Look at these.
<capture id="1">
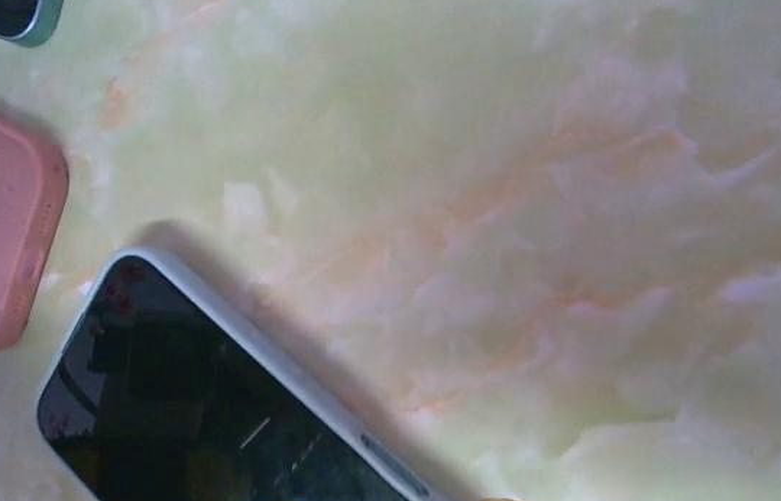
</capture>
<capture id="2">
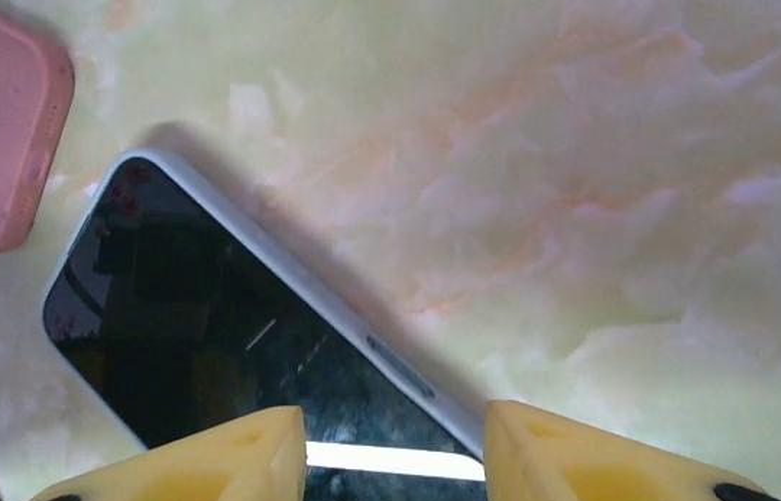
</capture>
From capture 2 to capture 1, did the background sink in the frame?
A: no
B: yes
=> B: yes
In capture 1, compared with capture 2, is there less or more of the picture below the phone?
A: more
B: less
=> B: less
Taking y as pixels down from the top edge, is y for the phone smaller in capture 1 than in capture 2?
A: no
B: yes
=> A: no
